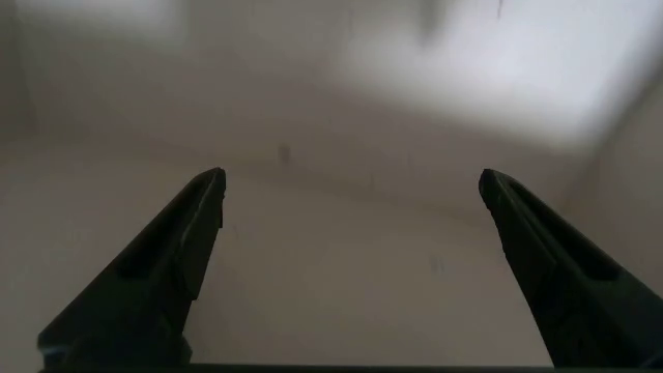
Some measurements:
What's the depth to the spot at 634,247?
Answer: 183 mm.
Hey, which is nearer the camera, the spot at 583,158 or the spot at 642,204?
Answer: the spot at 642,204
what's the real distance the spot at 613,217 to the spot at 632,149
Answer: approx 40 mm
camera to the spot at 467,78 distance pls
Answer: About 197 mm from the camera.
quick q: the spot at 632,149 under 300 mm from the cam?
Answer: Yes
Range to the spot at 613,217?
Answer: It's about 195 mm away.
Estimate the distance from the camera to the spot at 518,122.
Answer: 211 mm from the camera.
